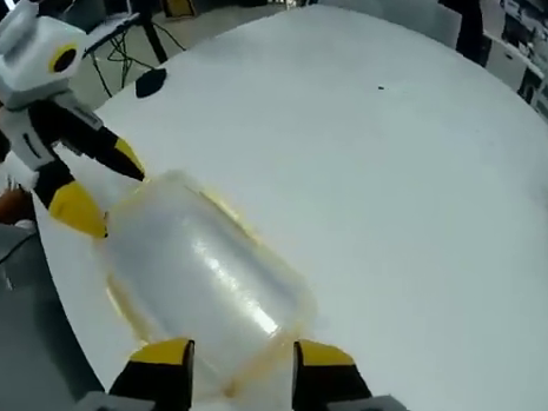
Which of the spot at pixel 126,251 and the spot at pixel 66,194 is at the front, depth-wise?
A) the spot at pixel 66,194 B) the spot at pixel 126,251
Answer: A
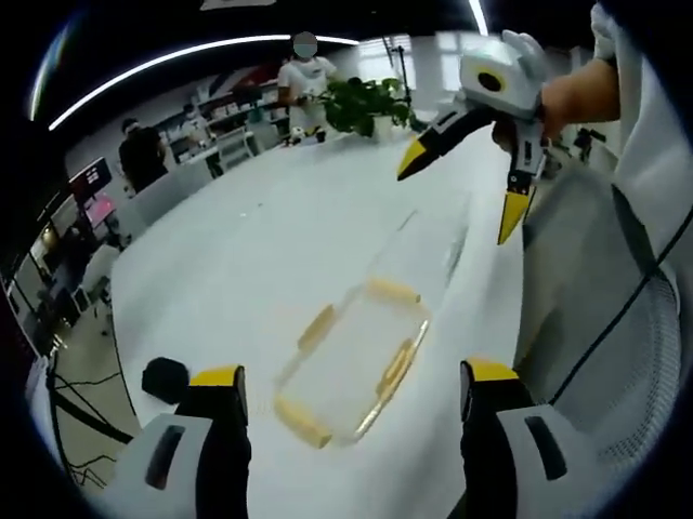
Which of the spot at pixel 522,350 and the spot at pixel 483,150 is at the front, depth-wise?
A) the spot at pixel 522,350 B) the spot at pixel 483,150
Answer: A
